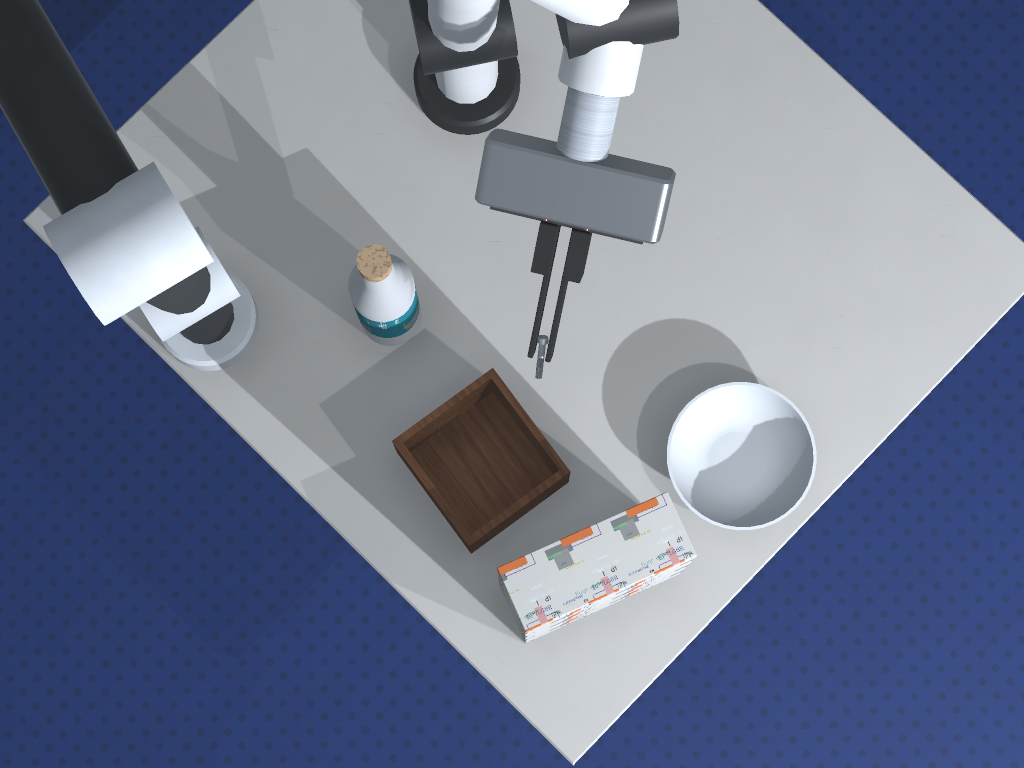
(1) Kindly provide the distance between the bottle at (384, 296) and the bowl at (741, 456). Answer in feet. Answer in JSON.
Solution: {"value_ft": 1.3}
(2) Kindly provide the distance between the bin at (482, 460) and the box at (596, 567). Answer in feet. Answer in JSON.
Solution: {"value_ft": 0.8}
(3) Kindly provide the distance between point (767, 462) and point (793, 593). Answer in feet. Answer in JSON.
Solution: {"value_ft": 2.2}
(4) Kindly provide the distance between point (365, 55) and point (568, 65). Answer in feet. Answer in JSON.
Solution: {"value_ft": 1.6}
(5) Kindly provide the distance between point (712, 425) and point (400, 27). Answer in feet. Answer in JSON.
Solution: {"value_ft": 1.7}
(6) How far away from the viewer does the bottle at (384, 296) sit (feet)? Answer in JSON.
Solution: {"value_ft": 6.0}
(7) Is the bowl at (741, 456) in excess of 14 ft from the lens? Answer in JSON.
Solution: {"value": false}
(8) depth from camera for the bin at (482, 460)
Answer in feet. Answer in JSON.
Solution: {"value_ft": 6.4}
